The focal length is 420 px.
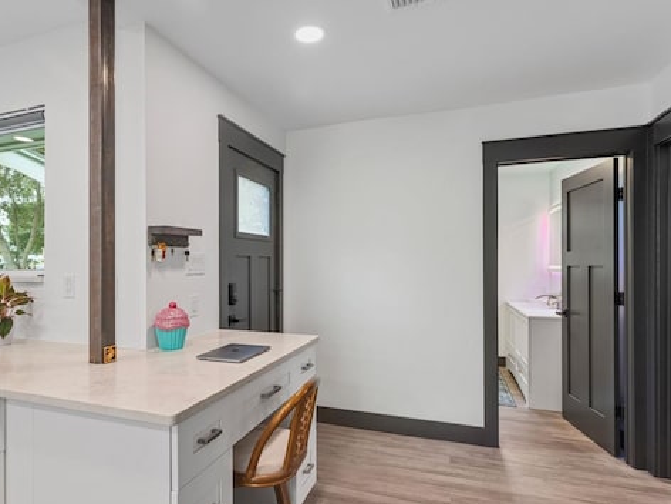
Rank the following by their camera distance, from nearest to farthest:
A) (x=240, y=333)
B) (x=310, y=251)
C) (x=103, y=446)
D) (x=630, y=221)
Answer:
(x=103, y=446)
(x=240, y=333)
(x=630, y=221)
(x=310, y=251)

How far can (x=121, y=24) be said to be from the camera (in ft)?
6.40

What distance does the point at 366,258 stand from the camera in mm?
3455

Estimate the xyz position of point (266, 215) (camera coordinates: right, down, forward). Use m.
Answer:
(-0.56, -0.29, 3.37)

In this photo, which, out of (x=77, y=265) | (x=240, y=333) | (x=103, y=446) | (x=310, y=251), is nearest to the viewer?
(x=103, y=446)

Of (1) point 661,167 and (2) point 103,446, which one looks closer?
(2) point 103,446

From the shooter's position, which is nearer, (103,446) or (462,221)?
(103,446)

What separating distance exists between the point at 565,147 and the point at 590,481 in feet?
6.93

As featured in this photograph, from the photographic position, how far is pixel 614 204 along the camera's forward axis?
306cm

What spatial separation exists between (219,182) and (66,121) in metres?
0.88

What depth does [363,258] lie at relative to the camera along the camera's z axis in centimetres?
346

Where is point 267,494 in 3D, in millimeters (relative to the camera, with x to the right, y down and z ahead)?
(-327, 1154, 1981)

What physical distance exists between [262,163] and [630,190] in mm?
2479

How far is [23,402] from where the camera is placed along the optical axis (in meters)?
1.24

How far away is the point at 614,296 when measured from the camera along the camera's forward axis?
9.97 ft

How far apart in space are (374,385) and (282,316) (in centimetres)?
93

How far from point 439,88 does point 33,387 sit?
276cm

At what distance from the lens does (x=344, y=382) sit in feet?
11.4

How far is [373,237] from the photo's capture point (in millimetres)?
3440

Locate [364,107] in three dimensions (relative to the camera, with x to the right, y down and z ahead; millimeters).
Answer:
(203, -1066, 3179)

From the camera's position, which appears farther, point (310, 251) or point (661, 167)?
point (310, 251)

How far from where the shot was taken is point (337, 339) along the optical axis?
138 inches

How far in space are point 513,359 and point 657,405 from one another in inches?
88.0
